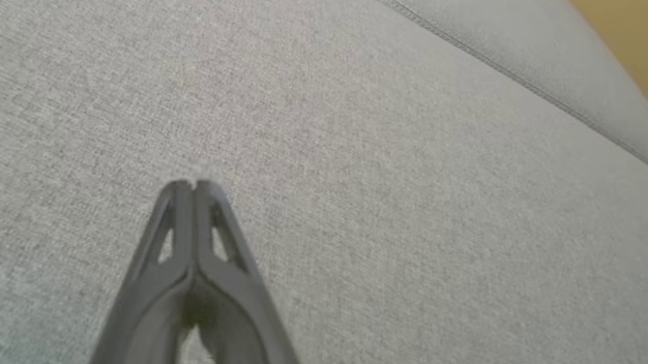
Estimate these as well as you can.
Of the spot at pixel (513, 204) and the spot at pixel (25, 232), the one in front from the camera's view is the spot at pixel (25, 232).
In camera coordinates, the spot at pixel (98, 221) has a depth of 0.14 metres.
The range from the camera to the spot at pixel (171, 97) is 0.18 metres.
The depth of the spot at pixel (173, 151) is 0.17 metres.
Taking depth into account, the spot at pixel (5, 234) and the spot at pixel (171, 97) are 0.08 metres apart.
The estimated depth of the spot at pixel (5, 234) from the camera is 0.12 metres.
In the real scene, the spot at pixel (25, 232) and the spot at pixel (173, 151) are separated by 0.06 metres, point to point.
